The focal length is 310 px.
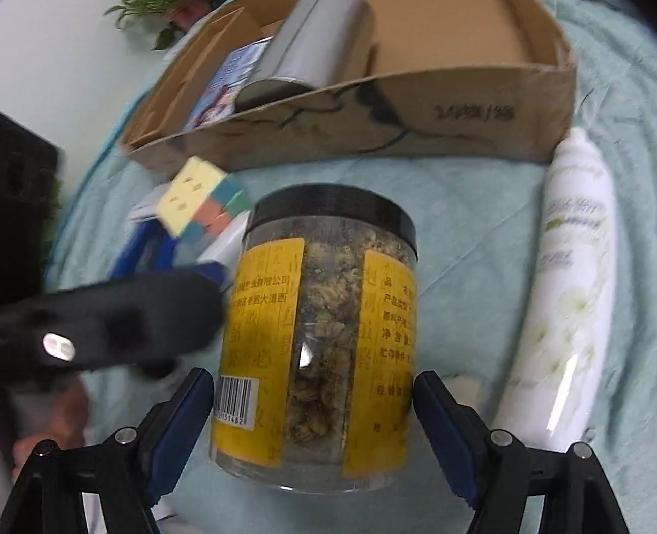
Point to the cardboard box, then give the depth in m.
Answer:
[411, 107], 0.164 m

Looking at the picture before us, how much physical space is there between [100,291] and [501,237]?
17.7cm

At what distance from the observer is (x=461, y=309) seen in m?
0.149

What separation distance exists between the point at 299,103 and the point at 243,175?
0.363 feet

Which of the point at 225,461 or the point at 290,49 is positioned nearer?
the point at 225,461

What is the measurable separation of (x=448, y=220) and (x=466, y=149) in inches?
2.11

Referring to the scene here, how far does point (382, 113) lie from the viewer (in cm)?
17.5

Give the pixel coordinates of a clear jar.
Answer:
(320, 336)

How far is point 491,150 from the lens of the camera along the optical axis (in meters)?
0.171

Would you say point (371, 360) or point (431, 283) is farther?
point (431, 283)

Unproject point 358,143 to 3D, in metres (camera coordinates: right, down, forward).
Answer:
(0.022, -0.088, 0.209)

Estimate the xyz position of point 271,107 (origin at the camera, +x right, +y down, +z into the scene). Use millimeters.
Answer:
(-37, -108, 188)

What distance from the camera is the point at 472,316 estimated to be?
0.478ft

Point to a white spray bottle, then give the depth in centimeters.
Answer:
[569,291], 9.6 centimeters

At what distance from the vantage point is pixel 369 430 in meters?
0.085

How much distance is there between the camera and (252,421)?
3.33 inches

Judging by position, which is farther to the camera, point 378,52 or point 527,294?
point 378,52

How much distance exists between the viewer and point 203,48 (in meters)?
0.385

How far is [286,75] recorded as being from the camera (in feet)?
0.547

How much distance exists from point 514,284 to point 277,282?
0.397ft
